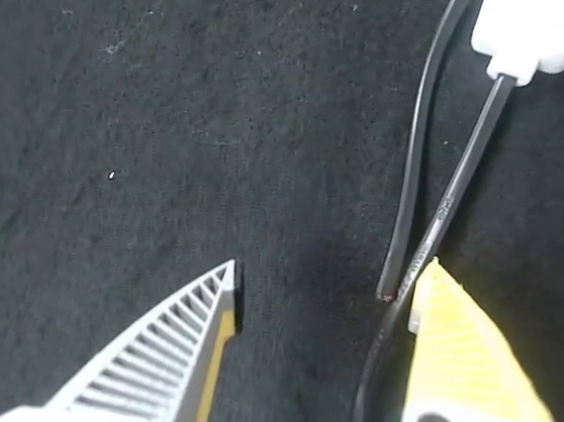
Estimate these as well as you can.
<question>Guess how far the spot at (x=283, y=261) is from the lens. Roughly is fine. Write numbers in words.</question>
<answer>Fourteen centimetres</answer>
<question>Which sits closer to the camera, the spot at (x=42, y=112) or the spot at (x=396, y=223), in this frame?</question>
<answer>The spot at (x=396, y=223)</answer>
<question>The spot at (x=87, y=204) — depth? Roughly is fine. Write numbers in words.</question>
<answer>Seventeen centimetres</answer>
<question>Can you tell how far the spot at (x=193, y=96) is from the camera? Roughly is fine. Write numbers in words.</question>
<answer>Sixteen centimetres</answer>
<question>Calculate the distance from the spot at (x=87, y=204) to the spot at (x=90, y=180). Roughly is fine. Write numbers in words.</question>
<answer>One centimetre</answer>
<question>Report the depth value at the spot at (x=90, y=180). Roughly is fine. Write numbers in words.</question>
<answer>Seventeen centimetres</answer>
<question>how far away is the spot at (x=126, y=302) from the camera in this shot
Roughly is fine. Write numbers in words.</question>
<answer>Fifteen centimetres</answer>
